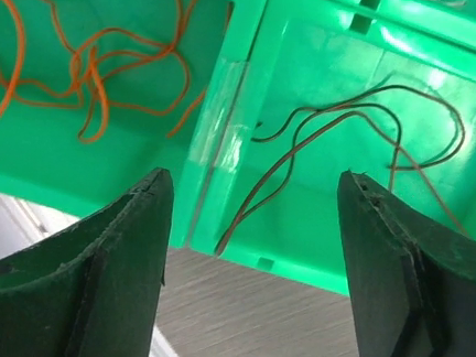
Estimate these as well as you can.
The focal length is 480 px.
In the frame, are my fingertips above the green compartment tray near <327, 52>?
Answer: No.
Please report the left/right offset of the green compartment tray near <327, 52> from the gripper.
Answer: Right by 1.3 in.
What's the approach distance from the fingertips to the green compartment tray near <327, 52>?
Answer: 4.3 in.
